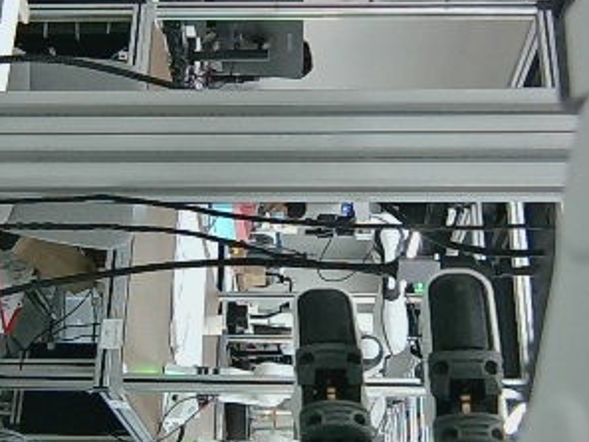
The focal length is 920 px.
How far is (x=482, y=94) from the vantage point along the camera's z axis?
1.750 feet

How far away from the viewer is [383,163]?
1.704ft

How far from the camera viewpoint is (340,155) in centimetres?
52.4

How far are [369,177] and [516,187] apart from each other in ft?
0.273

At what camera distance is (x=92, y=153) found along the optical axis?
522mm

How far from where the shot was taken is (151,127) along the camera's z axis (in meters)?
0.527

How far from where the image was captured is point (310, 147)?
521 millimetres

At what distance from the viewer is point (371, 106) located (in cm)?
53.0

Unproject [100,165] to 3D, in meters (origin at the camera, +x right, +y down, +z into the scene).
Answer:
(-0.111, -0.032, 0.521)

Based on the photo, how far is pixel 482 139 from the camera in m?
0.521

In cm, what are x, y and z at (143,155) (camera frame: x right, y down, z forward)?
(-8.6, -3.7, 52.2)

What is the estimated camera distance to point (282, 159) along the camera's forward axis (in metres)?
0.522

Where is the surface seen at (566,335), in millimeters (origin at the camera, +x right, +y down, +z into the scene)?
(28, 12, 95)
